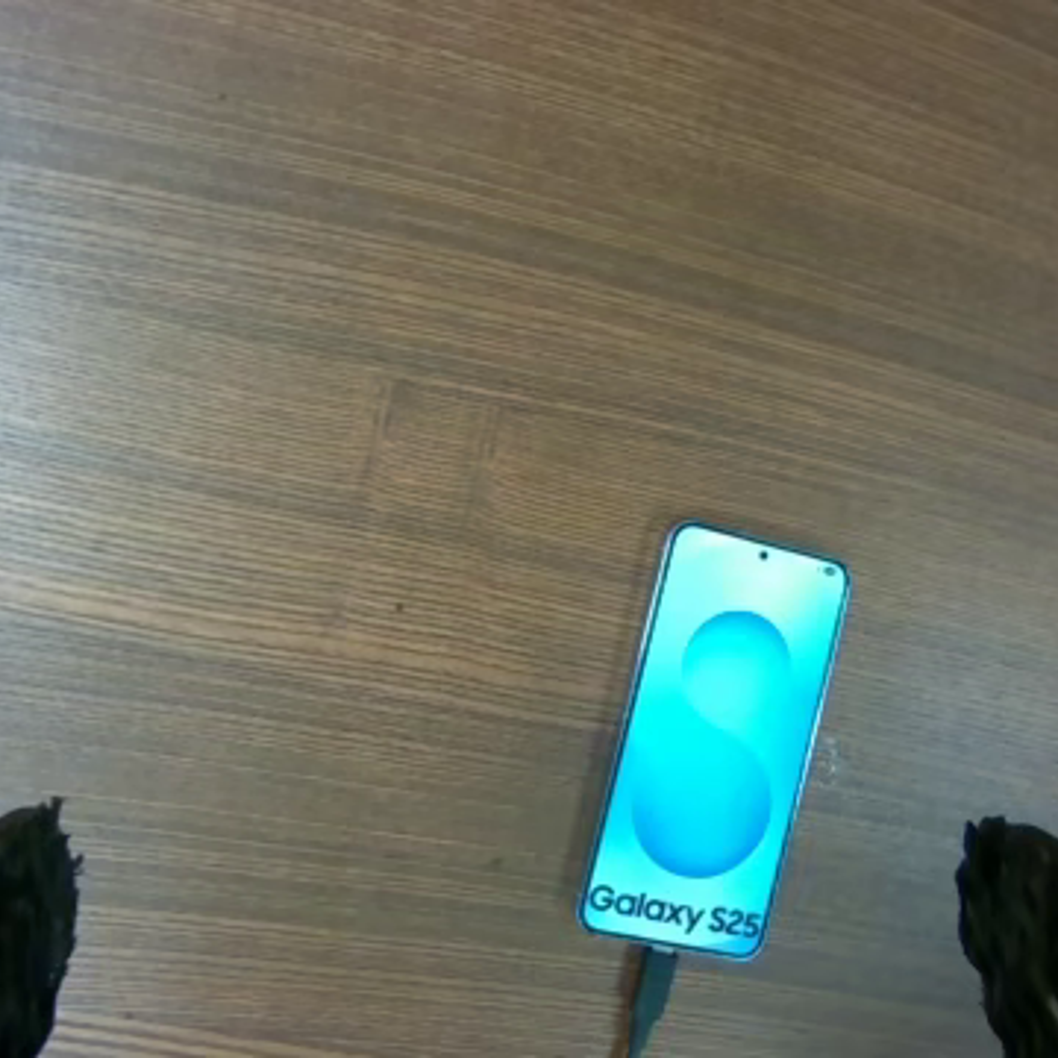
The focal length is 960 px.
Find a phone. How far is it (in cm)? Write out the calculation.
Location: (747, 615)
Opposite edges: (664, 945), (765, 543)
Apparent size = √((765 - 664)² + (945 - 543)²) = 414 px
True size ≈ 14.5 cm
Depth = focal length · true size / apparent size = 960 · 14.5 / 414 = 33.6 cm
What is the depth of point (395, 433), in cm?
31.9
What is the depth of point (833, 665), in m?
0.352
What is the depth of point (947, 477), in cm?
36.1
